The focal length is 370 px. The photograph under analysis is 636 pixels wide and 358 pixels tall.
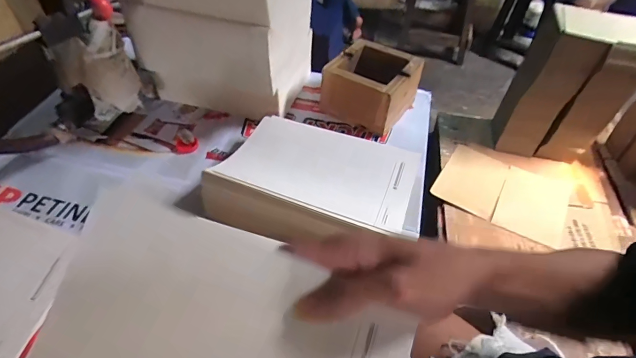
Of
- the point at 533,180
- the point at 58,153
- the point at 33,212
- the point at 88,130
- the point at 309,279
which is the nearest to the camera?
the point at 309,279

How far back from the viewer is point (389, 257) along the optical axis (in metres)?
0.228

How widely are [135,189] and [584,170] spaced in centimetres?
155.2

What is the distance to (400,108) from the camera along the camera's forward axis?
1.965ft

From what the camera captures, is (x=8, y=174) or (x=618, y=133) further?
(x=618, y=133)

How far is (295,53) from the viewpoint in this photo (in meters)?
0.681

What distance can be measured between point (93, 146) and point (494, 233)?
1.181 m

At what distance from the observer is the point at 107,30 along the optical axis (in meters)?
0.468

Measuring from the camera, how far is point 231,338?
0.235 m

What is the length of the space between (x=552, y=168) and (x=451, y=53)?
146.3 cm

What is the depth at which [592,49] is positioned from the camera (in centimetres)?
113.7

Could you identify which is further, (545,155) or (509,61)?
(509,61)

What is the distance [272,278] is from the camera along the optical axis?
9.53 inches

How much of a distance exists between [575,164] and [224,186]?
1.448 meters

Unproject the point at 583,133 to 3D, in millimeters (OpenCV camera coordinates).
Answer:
(933, -159, 1297)

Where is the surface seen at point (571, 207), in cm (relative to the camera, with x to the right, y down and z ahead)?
(88.8, 9.9, 128.7)

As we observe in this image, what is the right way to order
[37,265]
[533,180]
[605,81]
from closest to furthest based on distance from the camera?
[37,265], [605,81], [533,180]

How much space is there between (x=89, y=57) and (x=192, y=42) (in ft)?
0.420

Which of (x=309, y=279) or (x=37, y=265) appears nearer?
(x=309, y=279)

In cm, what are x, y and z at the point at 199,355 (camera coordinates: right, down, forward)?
(-7.5, 11.1, 22.9)

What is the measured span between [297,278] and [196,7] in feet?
1.228

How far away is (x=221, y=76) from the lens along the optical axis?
1.788 feet

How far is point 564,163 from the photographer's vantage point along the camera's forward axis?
1392mm
